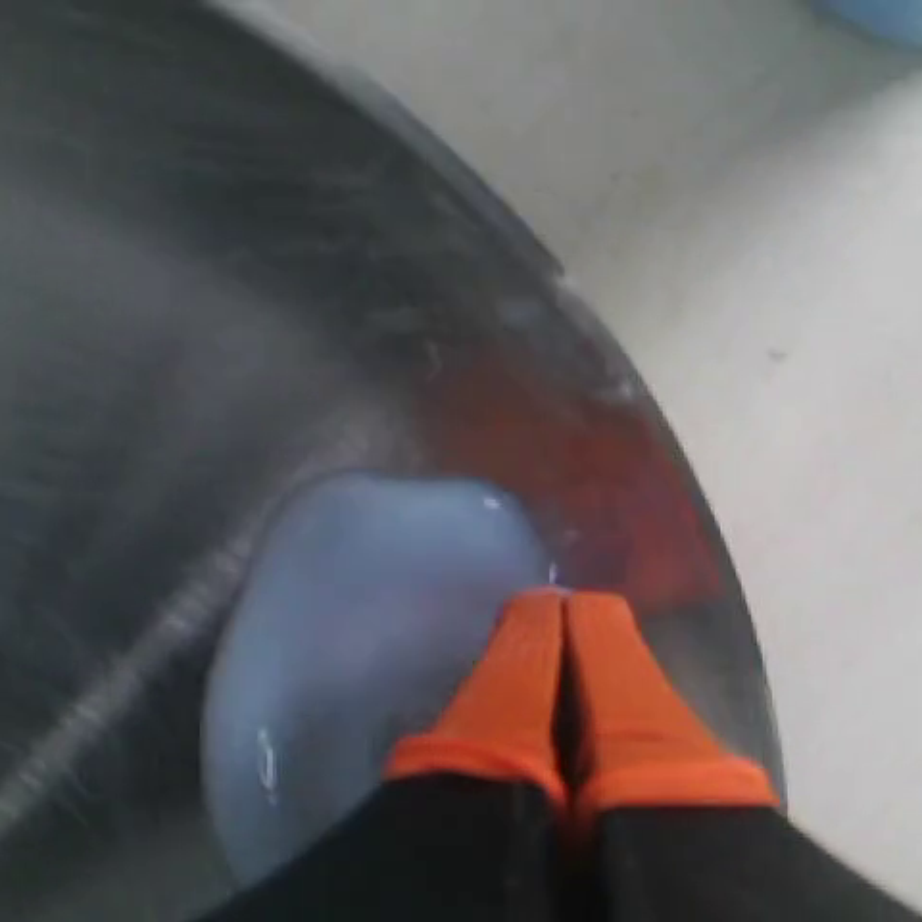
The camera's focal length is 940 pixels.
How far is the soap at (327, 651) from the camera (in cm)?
11.6
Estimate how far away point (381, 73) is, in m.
0.121
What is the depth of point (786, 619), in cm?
15.8
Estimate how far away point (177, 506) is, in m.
0.115
